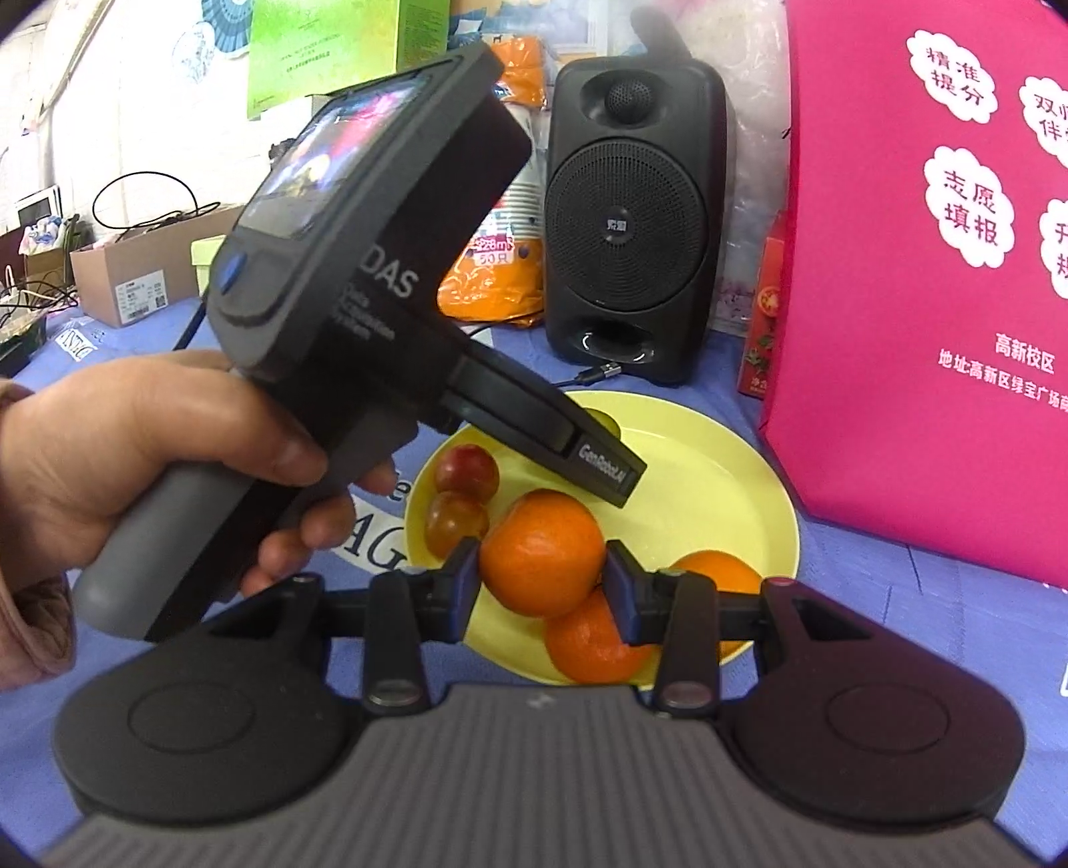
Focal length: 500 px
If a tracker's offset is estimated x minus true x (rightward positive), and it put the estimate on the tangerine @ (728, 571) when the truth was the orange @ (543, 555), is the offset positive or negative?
positive
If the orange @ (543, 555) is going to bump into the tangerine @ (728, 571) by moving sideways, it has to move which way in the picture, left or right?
right
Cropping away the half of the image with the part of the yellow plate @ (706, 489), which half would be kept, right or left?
left
